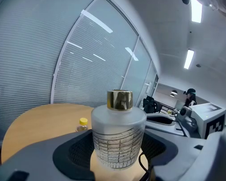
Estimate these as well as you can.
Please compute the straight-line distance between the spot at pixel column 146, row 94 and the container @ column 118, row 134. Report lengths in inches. The spot at pixel column 146, row 94 and the container @ column 118, row 134 are 115 inches apart.
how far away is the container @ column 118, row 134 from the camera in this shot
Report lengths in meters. The distance between the lens and the container @ column 118, row 134 is 0.05 meters.
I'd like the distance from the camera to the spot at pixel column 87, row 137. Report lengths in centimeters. The spot at pixel column 87, row 137 sits 6 centimeters from the camera.
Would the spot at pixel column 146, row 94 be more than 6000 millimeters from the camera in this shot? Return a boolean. false
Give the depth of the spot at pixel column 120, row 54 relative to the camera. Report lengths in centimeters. In this image, the depth of the spot at pixel column 120, row 54 is roughly 111 centimeters.
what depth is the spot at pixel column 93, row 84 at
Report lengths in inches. In this image, the depth of the spot at pixel column 93, row 84 is roughly 37 inches.
